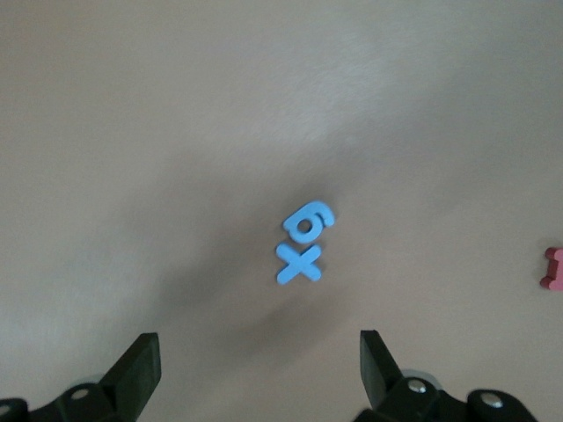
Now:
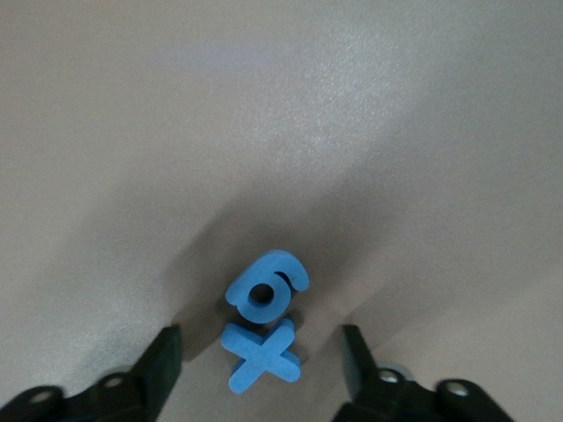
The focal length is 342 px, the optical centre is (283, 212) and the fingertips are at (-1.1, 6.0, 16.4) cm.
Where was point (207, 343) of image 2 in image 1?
[266, 252]
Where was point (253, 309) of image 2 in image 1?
[299, 234]
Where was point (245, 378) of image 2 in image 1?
[287, 275]
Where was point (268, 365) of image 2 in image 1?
[302, 268]
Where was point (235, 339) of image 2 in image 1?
[284, 251]
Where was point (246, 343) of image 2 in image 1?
[290, 254]
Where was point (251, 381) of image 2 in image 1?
[290, 277]
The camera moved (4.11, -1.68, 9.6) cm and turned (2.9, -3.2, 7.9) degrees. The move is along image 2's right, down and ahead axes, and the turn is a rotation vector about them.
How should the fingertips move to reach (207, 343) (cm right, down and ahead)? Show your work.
Match in image 1: (266, 252)
Lens distortion: small
Corrected for the turn = (266, 252) rotated by (-2.9, 3.2, -7.9) degrees = (292, 270)
Parallax in x = 292 − 207 = 85 px
Pixels from centre = 292 − 283 = 9 px
Depth = (focal length × move right − pixels from centre × move ahead) ÷ parallax = (342 × 4.11 − 9 × 9.6) ÷ 85 = (1405.62 − 86.4) ÷ 85 = 1319.22 ÷ 85 = 15.5 cm
Right of the camera = (x − centre x) × depth ÷ focal length = (207 − 283) × 15.5 ÷ 342 = -3.4 cm
Down from the camera = (y − centre y) × depth ÷ focal length = (343 − 212) × 15.5 ÷ 342 = 5.9 cm
Offset = (right, down, depth) − fingertips = (-3.4, 5.9, 15.5) − (-1.1, 6.0, 16.4) = (-2.3, -0.1, -0.9) cm
If I closed now, would that point be between the fingertips? maybe
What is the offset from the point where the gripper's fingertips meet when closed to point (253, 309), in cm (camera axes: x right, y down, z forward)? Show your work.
Match in image 1: (299, 234)
Lens distortion: small
Corrected for the turn = (299, 234) rotated by (-2.9, 3.2, -7.9) degrees = (322, 248)
Parallax in x = 322 − 253 = 69 px
Pixels from centre = 322 − 283 = 39 px
Depth = (focal length × move right − pixels from centre × move ahead) ÷ parallax = (342 × 4.11 − 39 × 9.6) ÷ 69 = (1405.62 − 374.4) ÷ 69 = 1031.22 ÷ 69 = 14.9 cm
Right of the camera = (x − centre x) × depth ÷ focal length = (253 − 283) × 14.9 ÷ 342 = -1.3 cm
Down from the camera = (y − centre y) × depth ÷ focal length = (309 − 212) × 14.9 ÷ 342 = 4.2 cm
Offset = (right, down, depth) − fingertips = (-1.3, 4.2, 14.9) − (-1.1, 6.0, 16.4) = (-0.2, -1.8, -1.5) cm
If I closed now, would that point be between the fingertips? no
